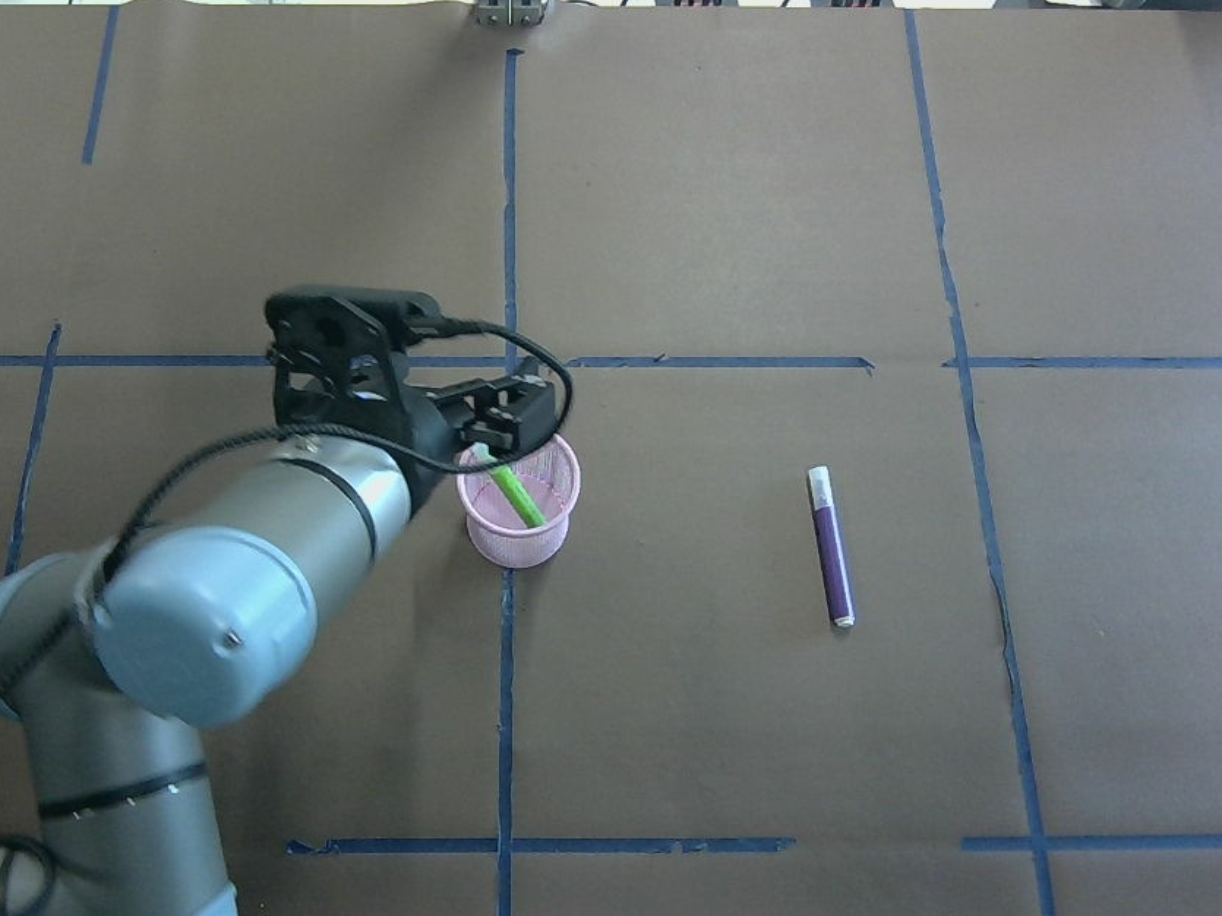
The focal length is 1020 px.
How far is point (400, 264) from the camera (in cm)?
93.2
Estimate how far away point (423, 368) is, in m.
0.894
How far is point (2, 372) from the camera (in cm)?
89.0
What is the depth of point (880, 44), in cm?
102.7
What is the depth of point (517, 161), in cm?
97.4
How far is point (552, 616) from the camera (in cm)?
82.0
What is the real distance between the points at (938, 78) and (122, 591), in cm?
94.6
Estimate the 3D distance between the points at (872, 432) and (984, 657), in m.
0.206
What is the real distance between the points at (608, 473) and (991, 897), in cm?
42.8
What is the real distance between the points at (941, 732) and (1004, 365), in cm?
33.1
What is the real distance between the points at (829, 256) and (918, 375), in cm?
13.7
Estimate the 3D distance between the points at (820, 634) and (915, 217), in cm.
41.3
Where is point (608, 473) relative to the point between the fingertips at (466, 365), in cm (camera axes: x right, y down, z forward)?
10.7, 6.9, 18.5
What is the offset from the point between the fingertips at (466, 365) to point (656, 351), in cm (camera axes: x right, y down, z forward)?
15.3, -3.8, 23.0
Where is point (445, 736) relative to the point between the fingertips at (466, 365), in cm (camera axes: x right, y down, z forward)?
-2.3, 27.2, 11.3
